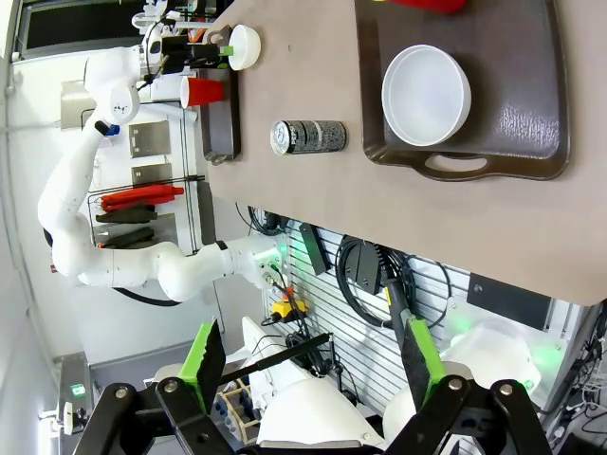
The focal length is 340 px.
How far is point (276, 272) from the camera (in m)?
1.077
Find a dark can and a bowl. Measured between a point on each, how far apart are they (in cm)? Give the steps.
Dark can: pixel (291, 136), depth ≈ 47.4 cm
Bowl: pixel (245, 42), depth ≈ 65.9 cm
Offset across the image ≈ 30.2 cm
Depth offset = 65.9 - 47.4 = 18.5 cm
Distance = √(offset across the image² + depth offset²) = √(30.2² + 18.5²) = 35.4 cm
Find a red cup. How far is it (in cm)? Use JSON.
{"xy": [196, 92], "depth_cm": 84.4}
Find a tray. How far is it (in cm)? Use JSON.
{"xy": [505, 42], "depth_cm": 28.2}
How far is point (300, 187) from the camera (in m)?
0.681
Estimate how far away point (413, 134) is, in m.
0.383
